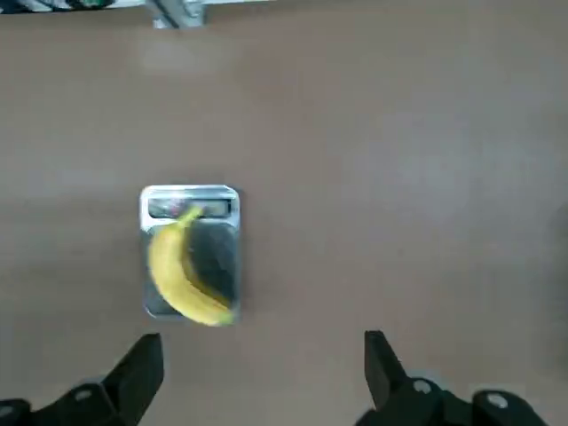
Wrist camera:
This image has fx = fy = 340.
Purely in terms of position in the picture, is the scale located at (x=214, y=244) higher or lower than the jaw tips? higher
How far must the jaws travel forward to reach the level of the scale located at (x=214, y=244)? approximately 14.1 inches
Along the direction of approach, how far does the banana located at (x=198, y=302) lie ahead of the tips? approximately 12.3 inches
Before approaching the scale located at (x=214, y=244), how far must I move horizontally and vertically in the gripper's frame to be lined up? left 3.9 inches, down 1.3 inches
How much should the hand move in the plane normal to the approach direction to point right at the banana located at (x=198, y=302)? left 4.5 inches, down 4.1 inches
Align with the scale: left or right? left
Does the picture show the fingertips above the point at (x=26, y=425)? yes
